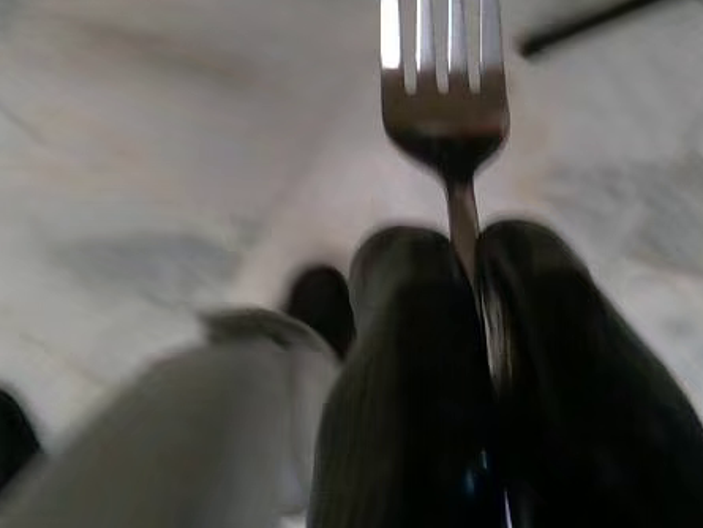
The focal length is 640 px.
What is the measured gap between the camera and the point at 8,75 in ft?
2.060

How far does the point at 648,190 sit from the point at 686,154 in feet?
0.183

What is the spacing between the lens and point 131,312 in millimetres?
646

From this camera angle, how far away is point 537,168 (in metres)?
0.637

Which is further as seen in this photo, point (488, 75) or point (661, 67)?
point (661, 67)

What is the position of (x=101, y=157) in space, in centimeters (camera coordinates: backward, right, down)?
(-63.2, -25.2, -10.8)

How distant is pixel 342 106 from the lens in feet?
2.047

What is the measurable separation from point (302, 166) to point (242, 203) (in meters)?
0.071

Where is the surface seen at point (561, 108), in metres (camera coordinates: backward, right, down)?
(-0.629, 0.215, -0.161)

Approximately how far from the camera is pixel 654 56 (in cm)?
62.6

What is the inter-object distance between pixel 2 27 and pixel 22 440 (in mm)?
417

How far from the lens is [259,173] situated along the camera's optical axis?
63.1cm

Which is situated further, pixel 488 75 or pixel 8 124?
pixel 8 124

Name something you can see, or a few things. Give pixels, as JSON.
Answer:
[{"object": "marble floor", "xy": [106, 86]}]

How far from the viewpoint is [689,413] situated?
0.065 meters

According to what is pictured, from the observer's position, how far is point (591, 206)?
0.644m

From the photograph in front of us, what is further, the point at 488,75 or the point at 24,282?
the point at 24,282

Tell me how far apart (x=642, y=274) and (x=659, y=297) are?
3.2cm
